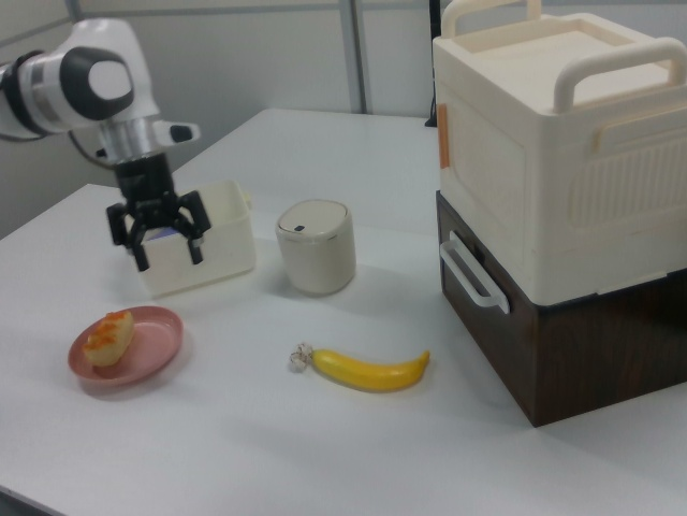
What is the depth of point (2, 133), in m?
0.824
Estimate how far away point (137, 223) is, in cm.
94.2
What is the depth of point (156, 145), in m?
0.897
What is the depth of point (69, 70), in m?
0.768
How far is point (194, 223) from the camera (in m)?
0.923
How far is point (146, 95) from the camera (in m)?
0.892
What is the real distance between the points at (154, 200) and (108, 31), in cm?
23.0
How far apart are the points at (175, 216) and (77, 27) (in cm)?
27.7
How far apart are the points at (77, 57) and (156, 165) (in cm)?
17.9
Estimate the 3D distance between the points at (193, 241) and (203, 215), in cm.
4.0
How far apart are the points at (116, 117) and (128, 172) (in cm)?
7.5
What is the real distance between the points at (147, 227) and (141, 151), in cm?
11.9
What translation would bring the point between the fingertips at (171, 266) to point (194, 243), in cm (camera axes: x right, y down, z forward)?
4.2, -3.3, -3.1
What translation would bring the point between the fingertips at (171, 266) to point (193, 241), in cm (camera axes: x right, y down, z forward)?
4.1, -3.6, -3.2
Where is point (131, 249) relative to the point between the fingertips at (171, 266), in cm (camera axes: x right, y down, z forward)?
-5.9, -2.4, 0.0
